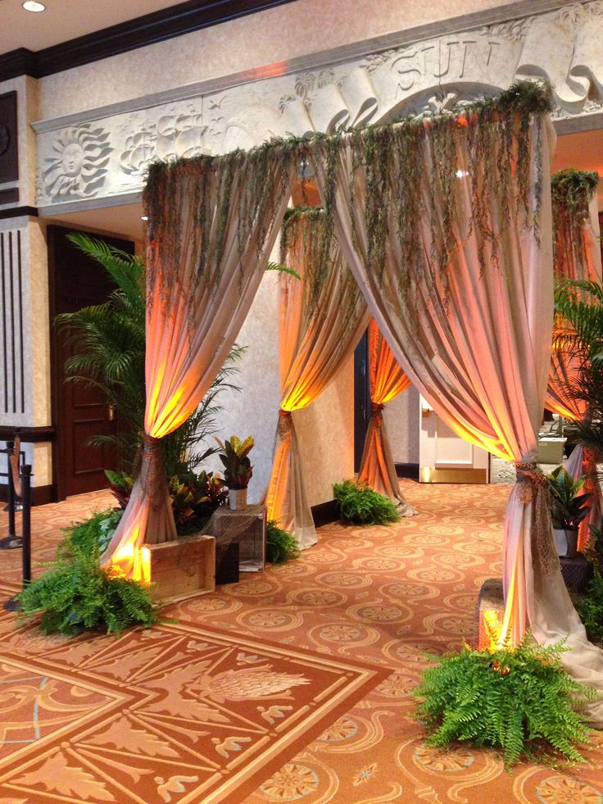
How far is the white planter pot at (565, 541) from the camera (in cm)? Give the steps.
Edges: (565, 529), (565, 558)
True size: about 15.1 cm
Size in the image = 558 - 529 = 29 px
Focal length: about 730 px
Depth = focal length * true size / size in the image = 730 * 15.1 / 29 = 380.1 cm
